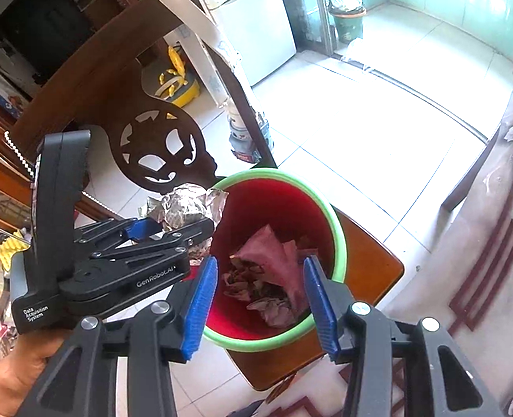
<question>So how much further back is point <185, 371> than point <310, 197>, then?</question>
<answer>about 571 millimeters</answer>
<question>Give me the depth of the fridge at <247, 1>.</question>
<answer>about 984 millimeters</answer>
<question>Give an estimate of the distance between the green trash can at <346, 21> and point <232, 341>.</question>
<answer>about 1835 millimeters</answer>
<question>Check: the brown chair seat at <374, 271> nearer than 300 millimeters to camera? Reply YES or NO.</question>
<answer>NO</answer>
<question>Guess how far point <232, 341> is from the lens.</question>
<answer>about 258 millimeters</answer>
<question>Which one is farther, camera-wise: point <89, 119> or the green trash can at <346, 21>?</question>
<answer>the green trash can at <346, 21></answer>
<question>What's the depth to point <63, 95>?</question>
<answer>about 261 millimeters</answer>
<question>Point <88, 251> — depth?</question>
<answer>about 136 millimeters</answer>
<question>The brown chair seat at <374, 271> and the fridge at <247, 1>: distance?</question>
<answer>about 1406 millimeters</answer>
